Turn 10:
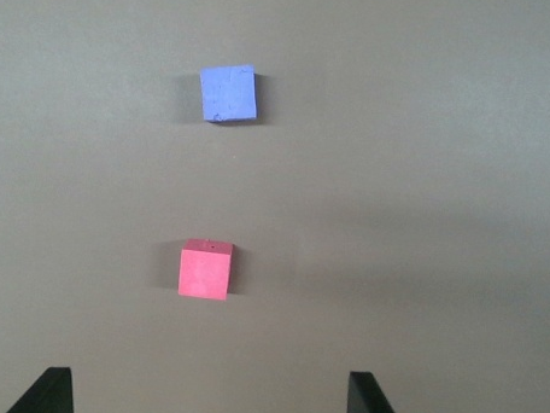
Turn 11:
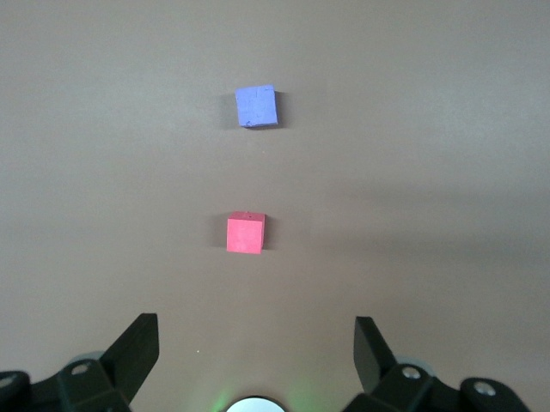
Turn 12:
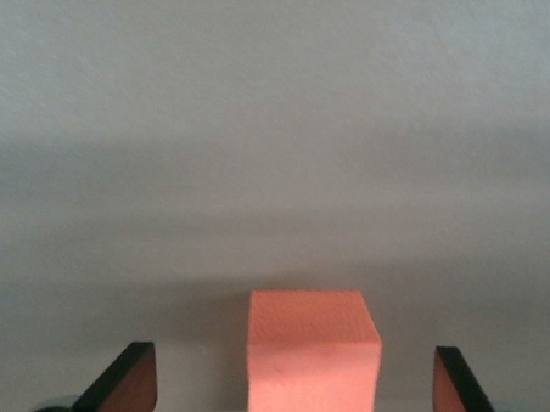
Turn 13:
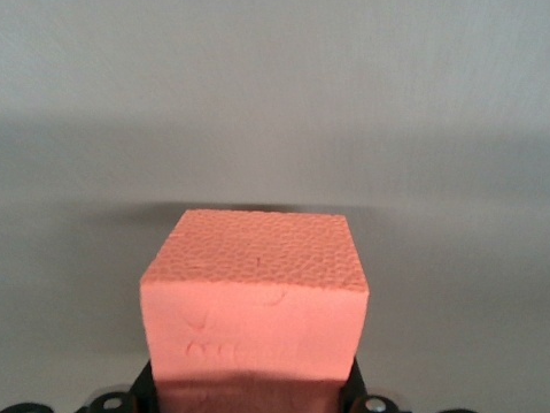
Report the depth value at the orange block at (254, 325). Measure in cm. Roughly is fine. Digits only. 12
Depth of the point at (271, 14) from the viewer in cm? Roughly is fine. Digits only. 18
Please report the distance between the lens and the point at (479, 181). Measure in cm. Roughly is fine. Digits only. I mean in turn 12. 24
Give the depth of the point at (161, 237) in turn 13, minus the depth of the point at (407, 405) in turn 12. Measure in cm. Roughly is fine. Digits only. -7
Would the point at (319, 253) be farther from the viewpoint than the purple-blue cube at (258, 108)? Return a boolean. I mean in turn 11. True
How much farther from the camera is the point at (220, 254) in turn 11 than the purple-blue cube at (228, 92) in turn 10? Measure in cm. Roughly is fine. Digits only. 11
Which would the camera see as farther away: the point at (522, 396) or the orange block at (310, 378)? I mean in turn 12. point at (522, 396)
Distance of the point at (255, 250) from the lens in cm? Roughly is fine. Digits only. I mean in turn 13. 13
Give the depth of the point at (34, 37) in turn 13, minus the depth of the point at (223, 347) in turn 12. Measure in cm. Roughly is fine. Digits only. -8
